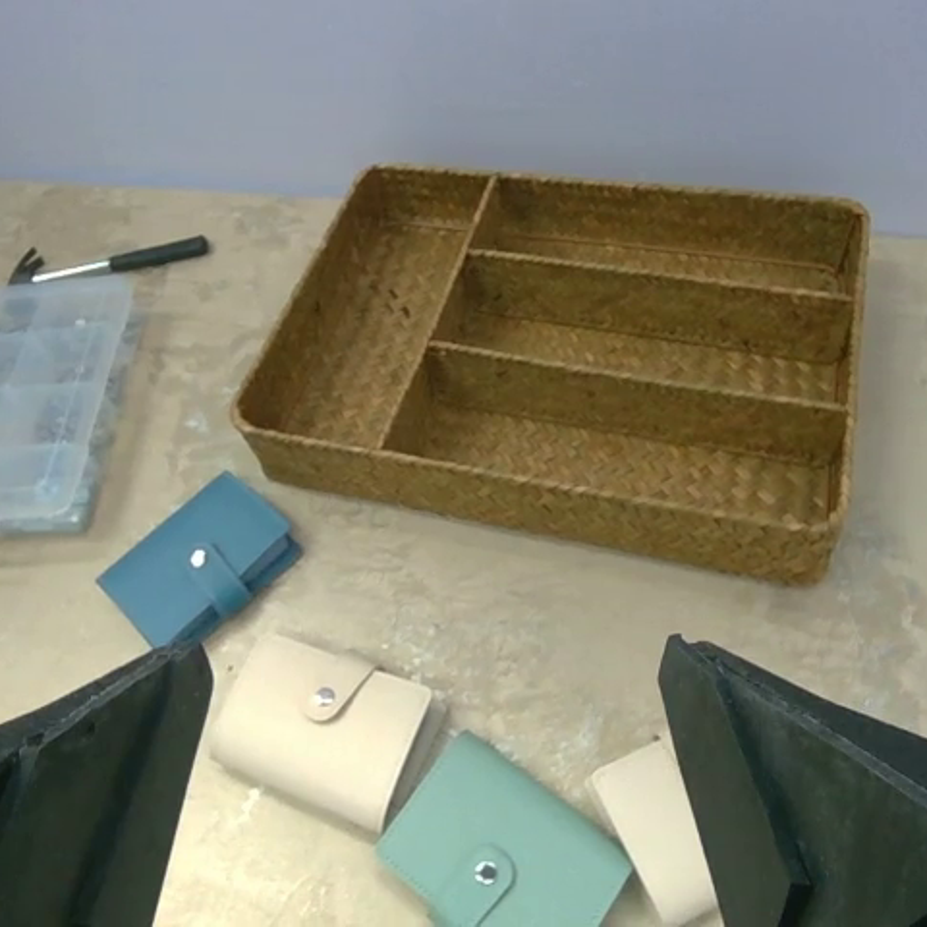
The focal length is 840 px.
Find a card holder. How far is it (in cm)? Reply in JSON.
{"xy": [325, 725], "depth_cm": 43.3}
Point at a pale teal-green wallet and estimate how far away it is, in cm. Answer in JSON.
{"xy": [506, 860], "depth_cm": 38.9}
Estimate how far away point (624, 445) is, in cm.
53.1
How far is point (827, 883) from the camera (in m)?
0.09
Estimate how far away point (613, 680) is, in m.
0.45
